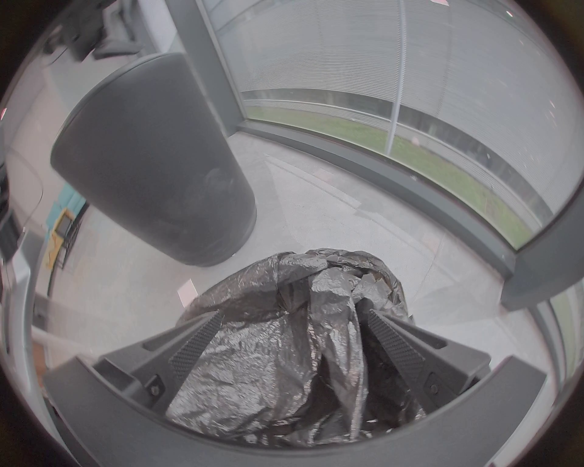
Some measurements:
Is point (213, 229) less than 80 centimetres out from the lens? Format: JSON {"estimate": true}
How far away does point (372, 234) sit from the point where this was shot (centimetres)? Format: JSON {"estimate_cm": 37.7}
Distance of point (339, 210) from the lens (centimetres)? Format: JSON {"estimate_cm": 43.8}
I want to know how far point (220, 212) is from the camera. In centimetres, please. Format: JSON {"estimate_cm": 31.0}
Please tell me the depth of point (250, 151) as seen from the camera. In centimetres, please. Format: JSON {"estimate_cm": 71.6}
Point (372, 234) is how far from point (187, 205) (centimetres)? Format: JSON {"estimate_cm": 41.4}
